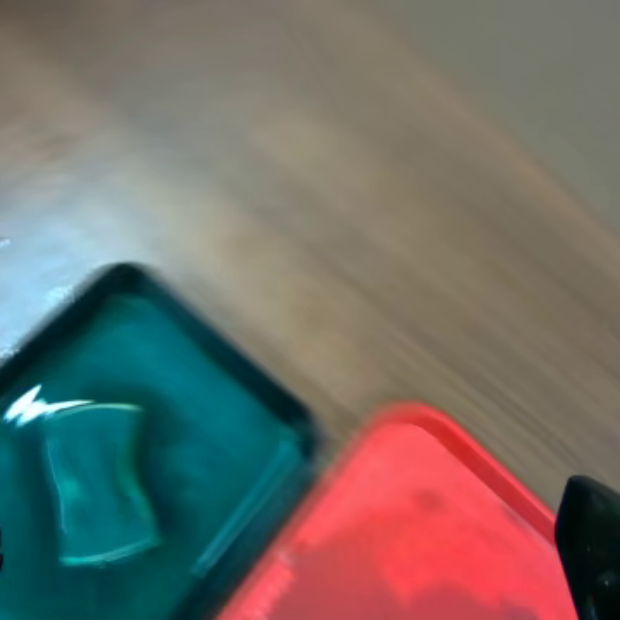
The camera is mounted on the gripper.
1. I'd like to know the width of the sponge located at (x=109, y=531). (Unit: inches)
2.1in
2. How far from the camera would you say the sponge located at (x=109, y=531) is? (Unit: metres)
0.347m
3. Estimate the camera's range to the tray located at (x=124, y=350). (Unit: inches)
15.2in
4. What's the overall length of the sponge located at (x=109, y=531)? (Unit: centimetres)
9.7cm
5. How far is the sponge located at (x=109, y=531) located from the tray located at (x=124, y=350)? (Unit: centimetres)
11.7cm
